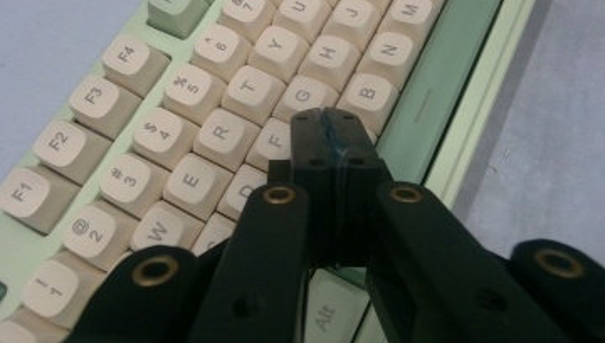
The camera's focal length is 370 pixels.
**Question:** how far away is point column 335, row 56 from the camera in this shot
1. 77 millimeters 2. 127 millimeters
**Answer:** 2

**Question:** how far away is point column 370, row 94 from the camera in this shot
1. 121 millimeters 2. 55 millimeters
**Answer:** 1

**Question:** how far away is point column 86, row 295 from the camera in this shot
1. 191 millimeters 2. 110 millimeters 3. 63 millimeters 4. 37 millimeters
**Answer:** 2

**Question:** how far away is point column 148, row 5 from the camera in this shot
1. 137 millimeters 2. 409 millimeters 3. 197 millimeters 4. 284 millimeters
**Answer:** 1

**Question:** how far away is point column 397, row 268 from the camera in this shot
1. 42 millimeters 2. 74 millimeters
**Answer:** 2

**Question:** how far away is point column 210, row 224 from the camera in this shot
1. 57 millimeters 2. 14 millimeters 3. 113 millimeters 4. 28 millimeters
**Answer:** 3

